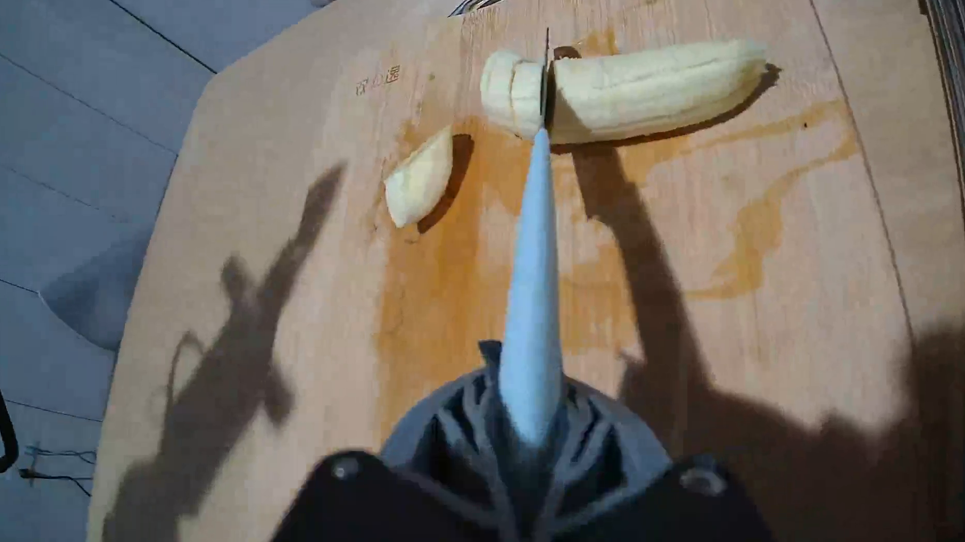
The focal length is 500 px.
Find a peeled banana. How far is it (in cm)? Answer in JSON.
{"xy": [412, 190], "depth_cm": 20.9}
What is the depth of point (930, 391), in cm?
12.7
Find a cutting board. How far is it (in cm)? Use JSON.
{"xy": [734, 304], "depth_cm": 14.7}
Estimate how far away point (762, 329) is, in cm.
14.0
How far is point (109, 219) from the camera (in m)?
1.879
